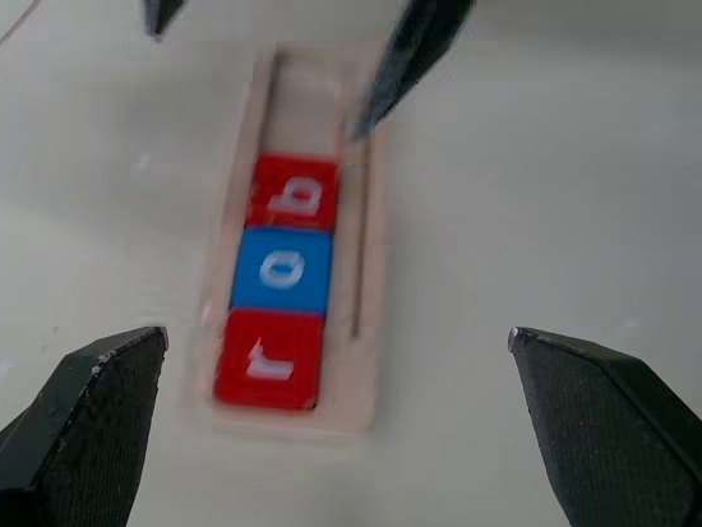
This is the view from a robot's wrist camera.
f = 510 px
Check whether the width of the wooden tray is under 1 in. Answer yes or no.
no
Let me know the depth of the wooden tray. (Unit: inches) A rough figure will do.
6 in
